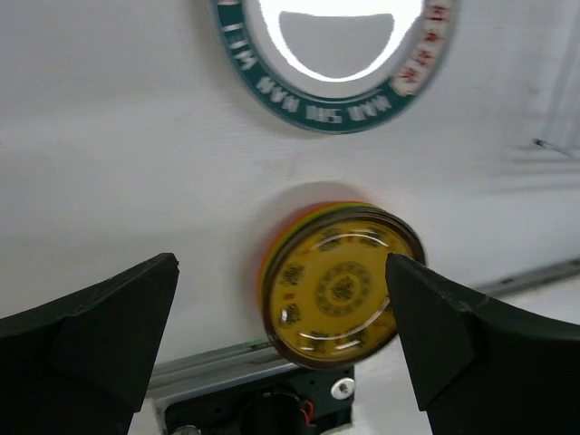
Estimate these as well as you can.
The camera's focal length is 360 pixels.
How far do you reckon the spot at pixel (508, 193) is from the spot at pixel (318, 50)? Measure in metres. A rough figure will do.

The spot at pixel (508, 193) and the spot at pixel (318, 50) sit about 0.26 metres from each other.

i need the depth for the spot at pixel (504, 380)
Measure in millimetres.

The z-distance from the camera to the spot at pixel (504, 380) is 65 millimetres.

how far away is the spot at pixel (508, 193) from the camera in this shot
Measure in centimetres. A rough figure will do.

From the lens, the spot at pixel (508, 193) is about 37 centimetres away.

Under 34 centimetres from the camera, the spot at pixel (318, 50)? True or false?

True.

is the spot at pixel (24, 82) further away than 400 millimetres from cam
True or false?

False.

